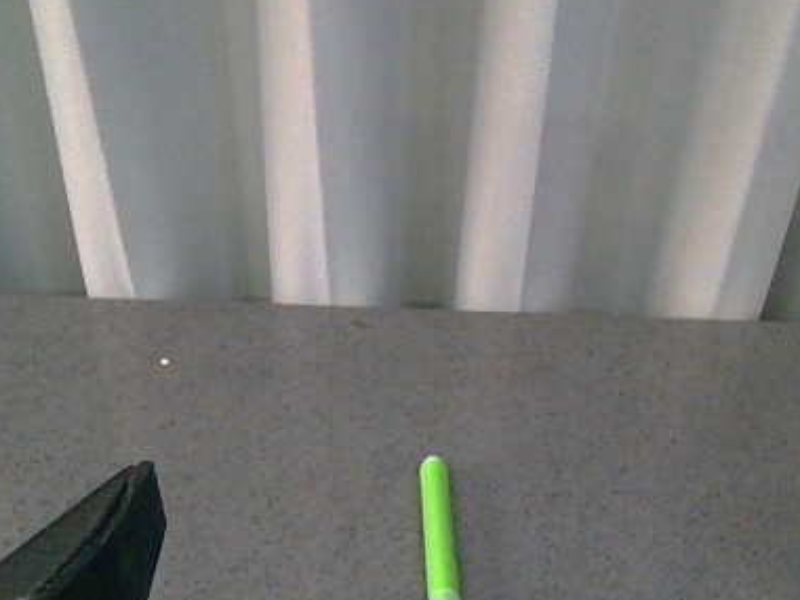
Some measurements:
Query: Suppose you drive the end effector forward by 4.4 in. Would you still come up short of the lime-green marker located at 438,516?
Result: yes
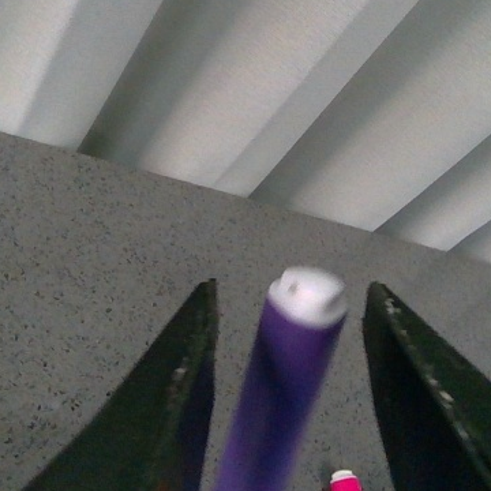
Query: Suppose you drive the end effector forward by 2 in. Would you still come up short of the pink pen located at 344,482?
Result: yes
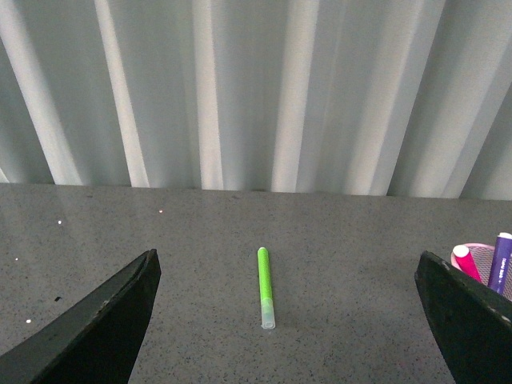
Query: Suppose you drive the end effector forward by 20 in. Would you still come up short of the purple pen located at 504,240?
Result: no
